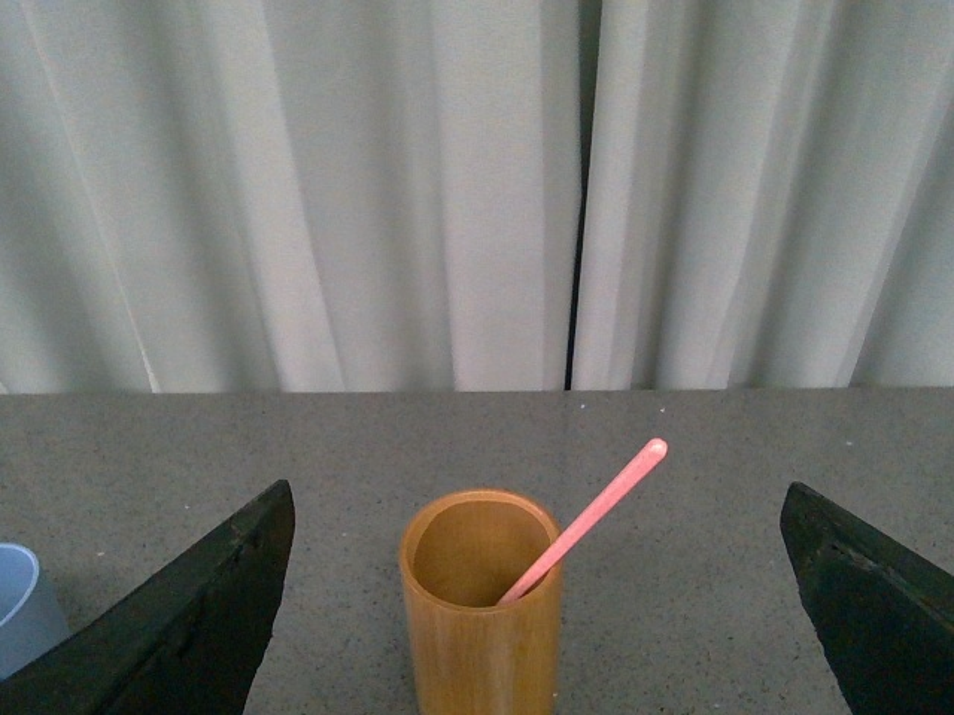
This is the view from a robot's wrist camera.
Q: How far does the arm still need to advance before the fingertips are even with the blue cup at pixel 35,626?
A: 12.7 centimetres
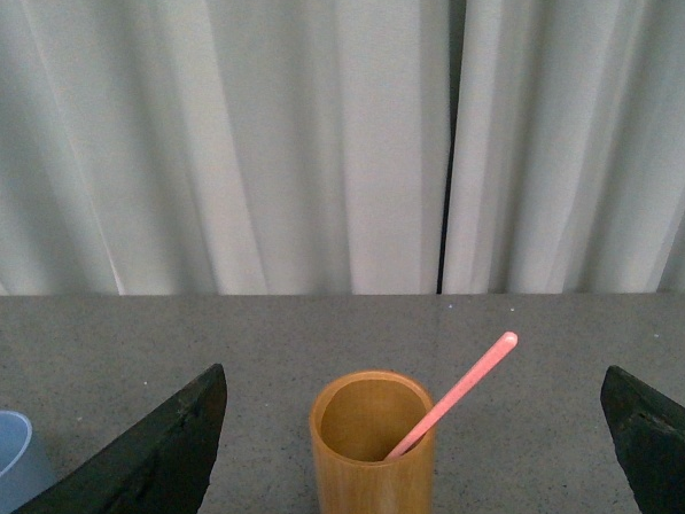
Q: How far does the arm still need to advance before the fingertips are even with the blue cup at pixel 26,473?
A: 12.8 centimetres
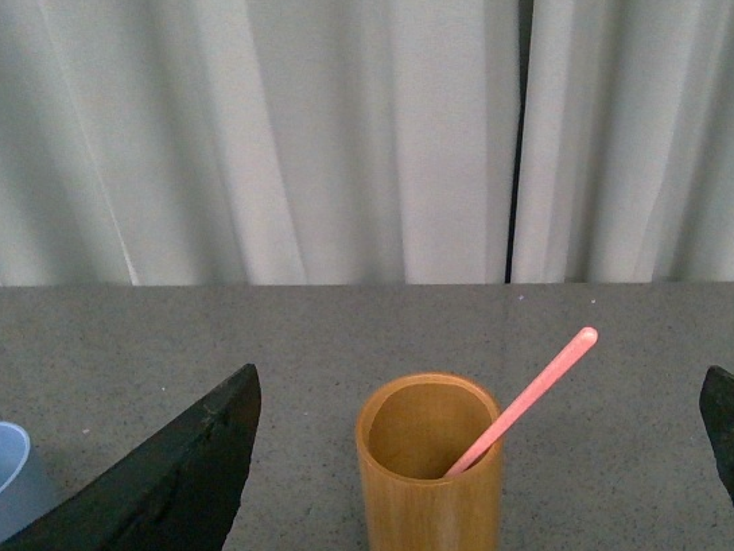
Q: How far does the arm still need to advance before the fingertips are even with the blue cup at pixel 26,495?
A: 12.8 centimetres
